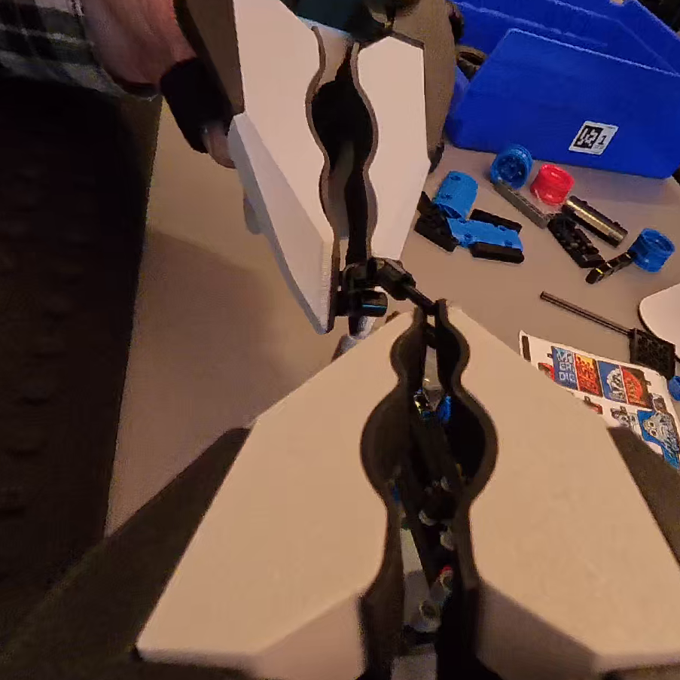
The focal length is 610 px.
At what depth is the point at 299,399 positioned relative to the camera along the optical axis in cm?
10.2

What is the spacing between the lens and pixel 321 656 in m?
0.067

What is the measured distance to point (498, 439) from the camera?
0.293 ft

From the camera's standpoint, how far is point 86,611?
2.79 inches

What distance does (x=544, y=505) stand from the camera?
0.251ft

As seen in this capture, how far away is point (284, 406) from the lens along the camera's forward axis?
0.101 metres

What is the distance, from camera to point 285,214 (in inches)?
7.05

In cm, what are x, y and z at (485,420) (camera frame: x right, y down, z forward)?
(2.4, 1.3, 9.4)

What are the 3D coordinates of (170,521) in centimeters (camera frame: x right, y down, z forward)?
(-2.1, 2.4, 8.1)

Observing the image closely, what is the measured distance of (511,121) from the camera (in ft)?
1.630

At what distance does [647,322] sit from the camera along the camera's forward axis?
0.400 metres

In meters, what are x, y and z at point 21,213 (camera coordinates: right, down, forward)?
(-0.135, -0.054, 0.297)
